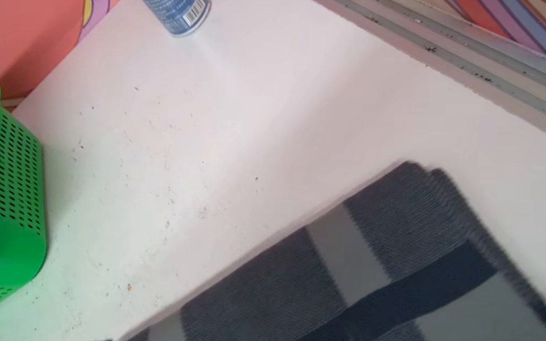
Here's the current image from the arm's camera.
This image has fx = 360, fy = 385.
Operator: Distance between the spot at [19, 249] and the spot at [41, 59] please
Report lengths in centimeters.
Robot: 34
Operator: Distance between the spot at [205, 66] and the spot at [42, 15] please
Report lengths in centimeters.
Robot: 31
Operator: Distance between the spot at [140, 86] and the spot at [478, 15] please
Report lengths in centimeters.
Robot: 37
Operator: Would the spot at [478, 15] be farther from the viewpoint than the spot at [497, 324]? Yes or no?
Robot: Yes
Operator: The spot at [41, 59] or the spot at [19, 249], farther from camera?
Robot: spot at [41, 59]
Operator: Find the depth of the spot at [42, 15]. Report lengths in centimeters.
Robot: 52
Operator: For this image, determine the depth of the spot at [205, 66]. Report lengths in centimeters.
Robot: 41
